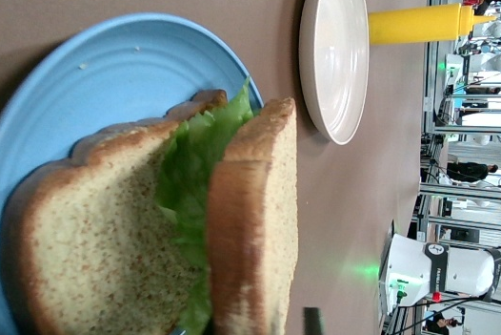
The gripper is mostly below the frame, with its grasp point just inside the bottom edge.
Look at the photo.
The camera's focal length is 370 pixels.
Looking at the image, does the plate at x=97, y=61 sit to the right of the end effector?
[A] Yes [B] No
[B] No
